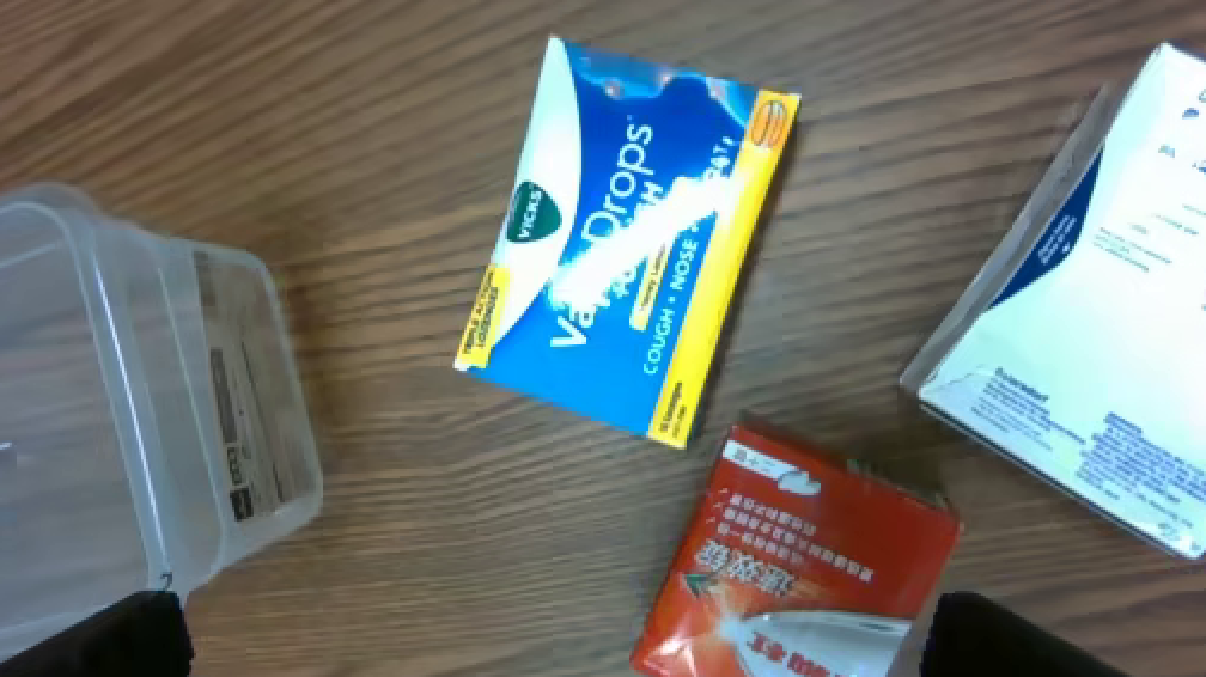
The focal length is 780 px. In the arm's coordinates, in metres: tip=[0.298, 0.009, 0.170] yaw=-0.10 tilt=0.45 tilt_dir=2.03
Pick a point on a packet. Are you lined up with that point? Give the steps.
Packet: at (817, 549)
Spot straight below the gripper: (670, 438)
Error right in the picture ~ 0.044 m
Error up in the picture ~ -0.031 m
Picture right, in the arm's axes = (cos(yaw), sin(yaw)) = (cos(-0.10), sin(-0.10)) = (0.995, -0.100)
Picture up, in the arm's axes = (-sin(yaw), cos(yaw)) = (0.100, 0.995)
Move = error right * picture right + error up * picture up = 0.044 * (0.995, -0.100) + (-0.031) * (0.100, 0.995) = (0.041, -0.035) m
Goal = tip + move = (0.298, 0.009) + (0.041, -0.035) = (0.339, -0.026) m
Length of the move = sqrt(0.041**2 + (-0.035)**2) = 0.054 m
Lined up (within 0.02 m)? 0.054 >= 0.02, so no
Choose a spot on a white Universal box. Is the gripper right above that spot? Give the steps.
White Universal box: at (1118, 357)
Spot straight below the gripper: (670, 438)
Error right in the picture ~ 0.117 m
Error up in the picture ~ 0.028 m
Picture right, in the arm's axes = (cos(yaw), sin(yaw)) = (cos(-0.10), sin(-0.10)) = (0.995, -0.100)
Picture up, in the arm's axes = (-sin(yaw), cos(yaw)) = (0.100, 0.995)
Move = error right * picture right + error up * picture up = 0.117 * (0.995, -0.100) + 0.028 * (0.100, 0.995) = (0.119, 0.016) m
Goal = tip + move = (0.298, 0.009) + (0.119, 0.016) = (0.417, 0.025) m
Length of the move = sqrt(0.119**2 + 0.016**2) = 0.120 m
Lined up (within 0.02 m)? 0.120 >= 0.02, so no
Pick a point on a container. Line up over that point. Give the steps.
Container: at (44, 374)
Spot straight below the gripper: (670, 438)
Error right in the picture ~ -0.282 m
Error up in the picture ~ 0.010 m
Picture right, in the arm's axes = (cos(yaw), sin(yaw)) = (cos(-0.10), sin(-0.10)) = (0.995, -0.100)
Picture up, in the arm's axes = (-sin(yaw), cos(yaw)) = (0.100, 0.995)
Move = error right * picture right + error up * picture up = -0.282 * (0.995, -0.100) + 0.010 * (0.100, 0.995) = (-0.280, 0.038) m
Goal = tip + move = (0.298, 0.009) + (-0.280, 0.038) = (0.018, 0.047) m
Length of the move = sqrt((-0.280)**2 + 0.038**2) = 0.283 m
Already lined up (within 0.02 m)? 0.283 >= 0.02, so no
